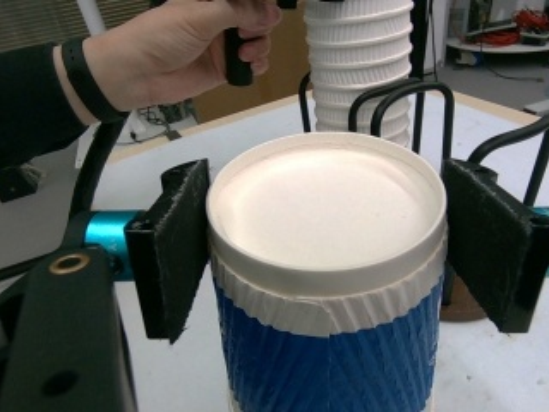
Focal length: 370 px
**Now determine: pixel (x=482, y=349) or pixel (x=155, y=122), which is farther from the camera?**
pixel (x=155, y=122)

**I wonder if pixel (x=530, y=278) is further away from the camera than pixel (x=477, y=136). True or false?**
False.

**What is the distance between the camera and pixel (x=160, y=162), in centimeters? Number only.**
51.6

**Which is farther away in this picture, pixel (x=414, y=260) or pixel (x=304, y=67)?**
pixel (x=304, y=67)

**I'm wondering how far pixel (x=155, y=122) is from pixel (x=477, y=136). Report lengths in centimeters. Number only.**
204.3

